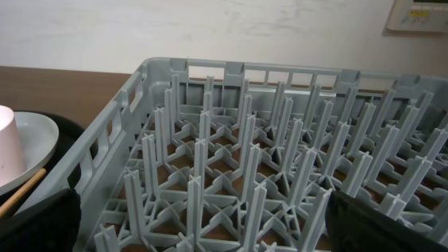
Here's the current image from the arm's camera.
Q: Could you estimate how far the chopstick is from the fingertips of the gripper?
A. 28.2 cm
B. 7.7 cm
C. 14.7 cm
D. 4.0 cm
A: A. 28.2 cm
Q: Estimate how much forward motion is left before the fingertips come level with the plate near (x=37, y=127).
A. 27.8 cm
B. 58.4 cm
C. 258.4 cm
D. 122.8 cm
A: A. 27.8 cm
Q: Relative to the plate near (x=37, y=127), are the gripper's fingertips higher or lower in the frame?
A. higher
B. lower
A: B. lower
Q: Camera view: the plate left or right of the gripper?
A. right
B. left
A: B. left
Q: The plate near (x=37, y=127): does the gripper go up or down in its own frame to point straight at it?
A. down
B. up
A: A. down
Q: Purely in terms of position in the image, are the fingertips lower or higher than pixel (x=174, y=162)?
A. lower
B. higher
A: A. lower
